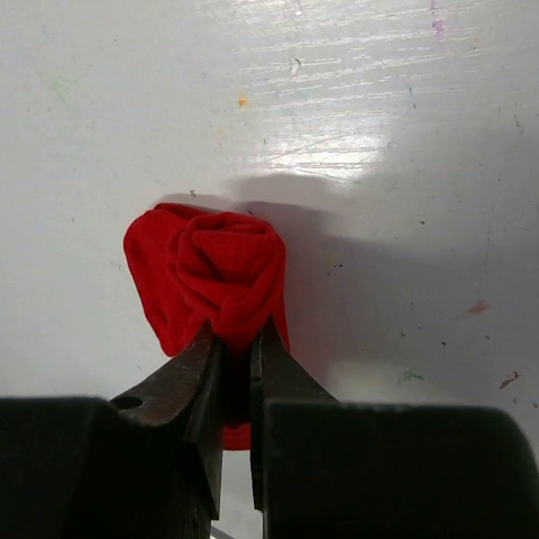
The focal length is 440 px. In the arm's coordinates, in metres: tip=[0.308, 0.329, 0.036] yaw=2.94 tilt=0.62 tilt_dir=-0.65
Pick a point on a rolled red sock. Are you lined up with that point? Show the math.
Rolled red sock: pixel (216, 270)
Where the gripper would land if lowered vertically: (280, 283)
Gap right in the image: about -0.006 m
Gap up in the image: about 0.021 m
Image right, in the arm's axes = (cos(yaw), sin(yaw)) = (cos(2.94), sin(2.94)) = (-0.980, 0.200)
Image up, in the arm's axes = (-sin(yaw), cos(yaw)) = (-0.200, -0.980)
Move = gap right * image right + gap up * image up = -0.006 * (-0.980, 0.200) + 0.021 * (-0.200, -0.980) = (0.002, -0.022) m
New position = tip + move = (0.308, 0.329) + (0.002, -0.022) = (0.310, 0.307) m
Length of the move = sqrt(0.002^2 + (-0.022)^2) = 0.022 m
Lined up (within 0.02 m)? 0.022 >= 0.02, so no
